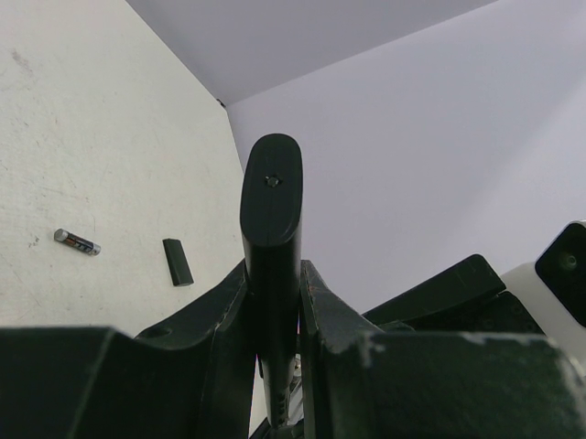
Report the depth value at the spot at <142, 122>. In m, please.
0.505 meters.
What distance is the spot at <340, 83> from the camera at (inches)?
37.6 inches.
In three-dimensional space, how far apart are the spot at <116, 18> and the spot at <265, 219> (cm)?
59.8 centimeters.
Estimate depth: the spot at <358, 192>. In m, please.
0.894 meters.
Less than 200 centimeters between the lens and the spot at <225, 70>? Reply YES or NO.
YES.
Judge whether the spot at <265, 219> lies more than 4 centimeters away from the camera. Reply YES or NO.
YES.
